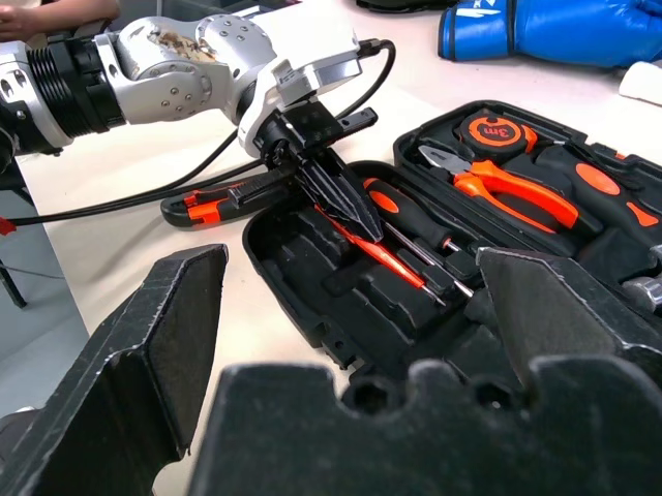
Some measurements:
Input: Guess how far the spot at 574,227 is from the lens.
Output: 28.0 cm
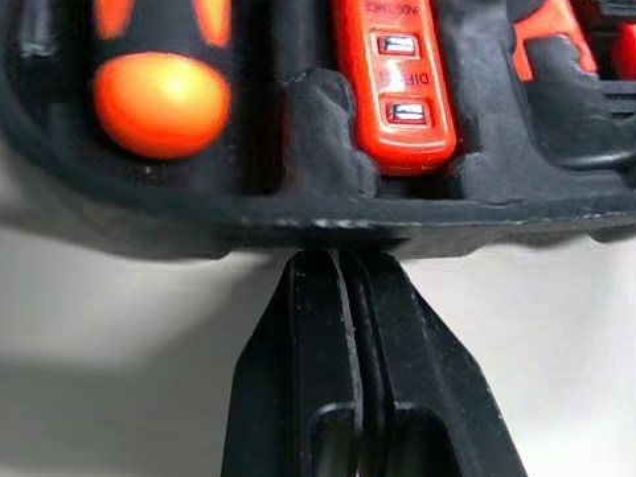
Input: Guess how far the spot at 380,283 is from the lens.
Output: 7.9 cm
